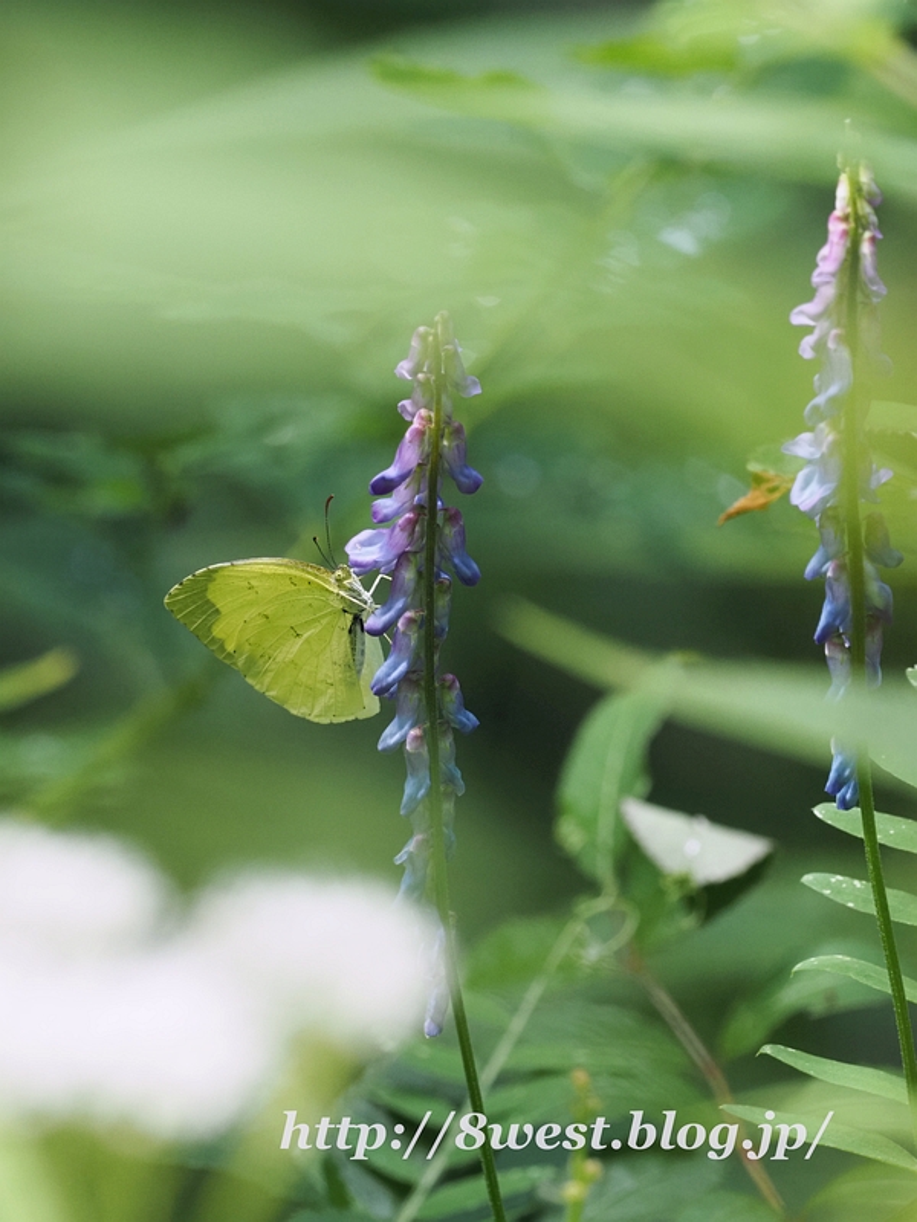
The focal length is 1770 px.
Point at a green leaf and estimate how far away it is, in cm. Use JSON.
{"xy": [604, 779], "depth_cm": 23.6}
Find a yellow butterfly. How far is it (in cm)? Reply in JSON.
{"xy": [288, 633], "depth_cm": 22.2}
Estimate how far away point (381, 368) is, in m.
0.293
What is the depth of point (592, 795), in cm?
23.8
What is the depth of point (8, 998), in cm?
24.6
